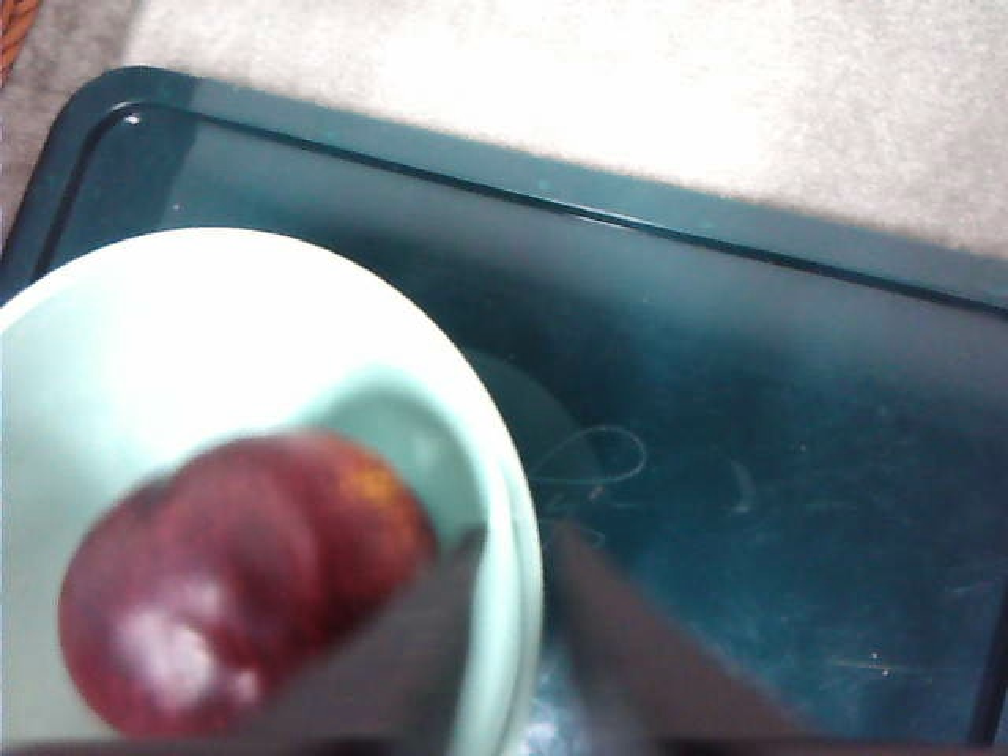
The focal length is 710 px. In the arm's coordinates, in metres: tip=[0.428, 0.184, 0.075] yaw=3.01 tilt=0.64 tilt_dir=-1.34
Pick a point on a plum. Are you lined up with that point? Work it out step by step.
Plum: pixel (238, 585)
Where the gripper would land if lowered vertically: (522, 546)
Gap right in the image: about -0.038 m
Gap up in the image: about -0.006 m
Image right, in the arm's axes = (cos(yaw), sin(yaw)) = (cos(3.01), sin(3.01)) = (-0.991, 0.131)
Image up, in the arm's axes = (-sin(yaw), cos(yaw)) = (-0.131, -0.991)
Move = gap right * image right + gap up * image up = -0.038 * (-0.991, 0.131) + (-0.006) * (-0.131, -0.991) = (0.038, 0.001) m
Goal = tip + move = (0.428, 0.184) + (0.038, 0.001) = (0.466, 0.185) m
Distance to move = sqrt(0.038^2 + 0.001^2) = 0.038 m
Lined up (within 0.02 m)? 0.038 >= 0.02, so no
